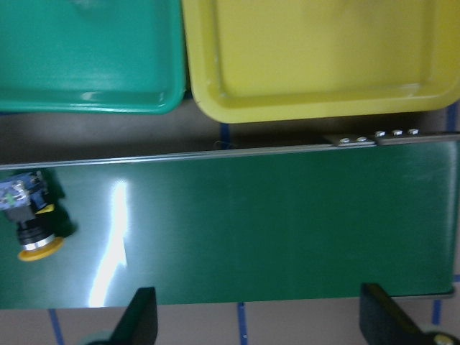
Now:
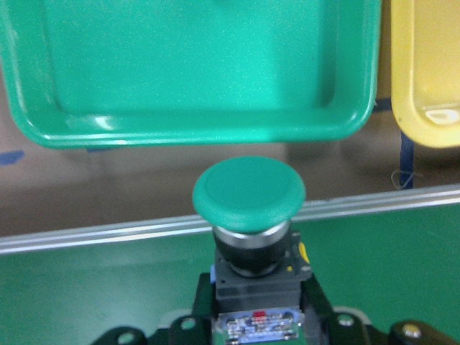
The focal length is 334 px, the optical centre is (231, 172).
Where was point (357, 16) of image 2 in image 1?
[170, 28]
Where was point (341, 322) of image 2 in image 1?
on the gripper
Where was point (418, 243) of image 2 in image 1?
[195, 186]
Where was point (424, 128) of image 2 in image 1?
[216, 109]
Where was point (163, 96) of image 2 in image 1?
[46, 78]
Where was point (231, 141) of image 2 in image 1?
[85, 111]
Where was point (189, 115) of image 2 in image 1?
[63, 92]
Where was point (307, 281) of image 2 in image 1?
on the gripper
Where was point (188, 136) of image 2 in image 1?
[55, 106]
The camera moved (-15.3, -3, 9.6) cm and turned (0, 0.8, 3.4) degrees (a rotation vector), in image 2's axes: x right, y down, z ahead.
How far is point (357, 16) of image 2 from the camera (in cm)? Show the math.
Match in image 1: (170, 28)
Lens distortion: small
With the camera's turn undone = (170, 28) rotated by (0, -0.8, -3.4) degrees = (157, 32)
Disparity in x = 157 - 357 = -200 px
Pixels from centre = 157 - 231 = -74 px
Depth = (focal length * move right - pixels from centre * move ahead) / disparity = (334 * (-15.3) - (-74) * 9.6) / (-200) = (-5110.2 - (-710.4)) / (-200) = -4399.8 / (-200) = 22.0 cm
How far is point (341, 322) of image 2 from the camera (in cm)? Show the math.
Match in image 1: it moves with the camera, so can't triangulate
Depth ≈ 11.1 cm
